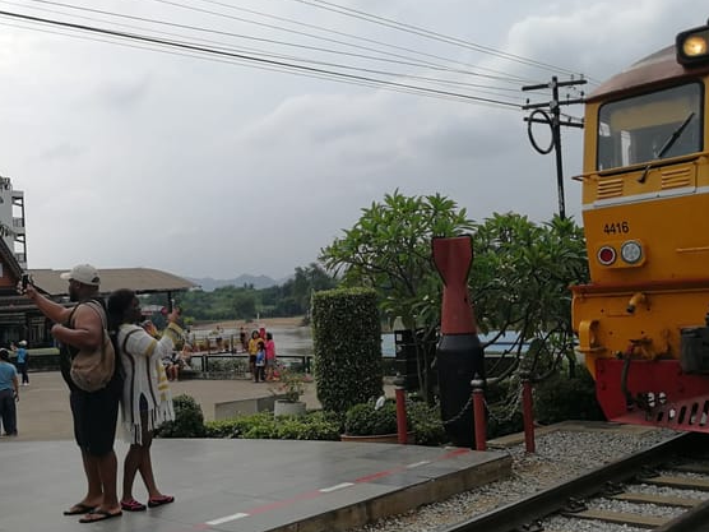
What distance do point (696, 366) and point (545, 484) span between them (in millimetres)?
1681

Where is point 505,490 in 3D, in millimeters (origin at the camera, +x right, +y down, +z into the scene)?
(1358, 2021, 7426)

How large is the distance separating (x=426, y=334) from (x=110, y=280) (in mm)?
31970

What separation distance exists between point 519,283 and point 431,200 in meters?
1.77

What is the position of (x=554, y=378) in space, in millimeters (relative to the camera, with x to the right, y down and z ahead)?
(3005, 1697, 12536)

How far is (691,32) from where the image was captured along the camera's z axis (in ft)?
26.0

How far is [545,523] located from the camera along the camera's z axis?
615 centimetres

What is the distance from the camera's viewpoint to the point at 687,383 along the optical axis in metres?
7.64

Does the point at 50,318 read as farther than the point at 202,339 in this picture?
No

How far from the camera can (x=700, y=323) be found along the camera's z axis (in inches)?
302

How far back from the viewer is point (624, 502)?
22.1ft

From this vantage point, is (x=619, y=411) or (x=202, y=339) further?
(x=202, y=339)

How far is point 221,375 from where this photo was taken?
28.2 meters

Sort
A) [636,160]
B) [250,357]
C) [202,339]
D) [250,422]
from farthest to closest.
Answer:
[202,339]
[250,357]
[250,422]
[636,160]

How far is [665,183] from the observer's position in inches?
312

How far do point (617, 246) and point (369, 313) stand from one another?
4.40 meters

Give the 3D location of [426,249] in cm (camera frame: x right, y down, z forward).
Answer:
(107, -24, 1242)

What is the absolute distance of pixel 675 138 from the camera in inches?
315

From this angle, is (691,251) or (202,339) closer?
(691,251)

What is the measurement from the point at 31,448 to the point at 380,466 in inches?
204

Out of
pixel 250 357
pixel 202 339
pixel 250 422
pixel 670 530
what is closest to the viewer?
pixel 670 530

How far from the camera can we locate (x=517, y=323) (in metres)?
11.9

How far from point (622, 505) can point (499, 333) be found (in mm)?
5399
